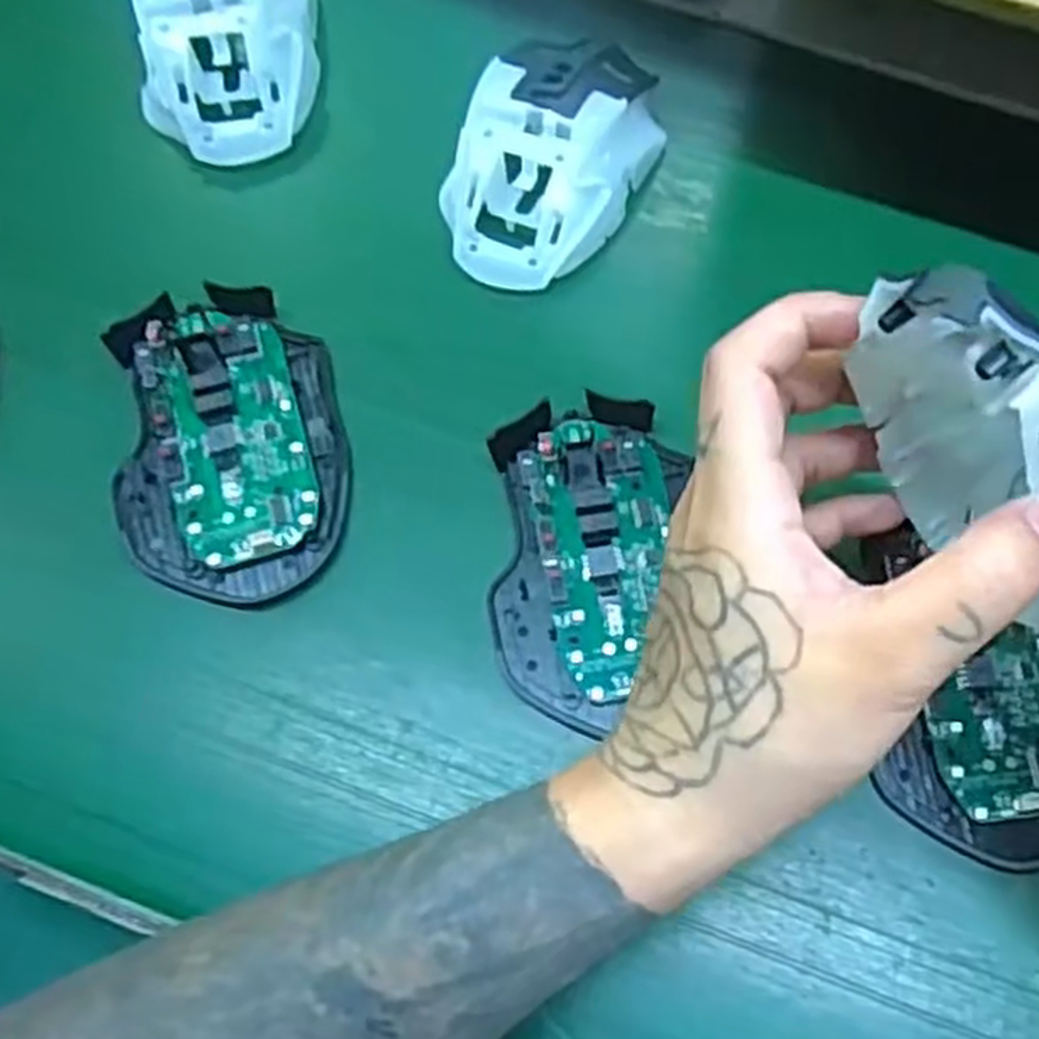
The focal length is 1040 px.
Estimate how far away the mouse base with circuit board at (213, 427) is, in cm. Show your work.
Endpoints: (227, 287), (227, 607)
Actual size ≈ 10.9 cm
Size in the image = 607 − 287 = 320 px
Depth = focal length × actual size / size in the image = 1040 × 10.9 / 320 = 35.4 cm
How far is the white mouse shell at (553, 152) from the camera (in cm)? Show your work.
Endpoints: (539, 43), (539, 293)
Actual size ≈ 9.5 cm
Size in the image = 293 − 43 = 250 px
Depth = focal length × actual size / size in the image = 1040 × 9.5 / 250 = 39.5 cm
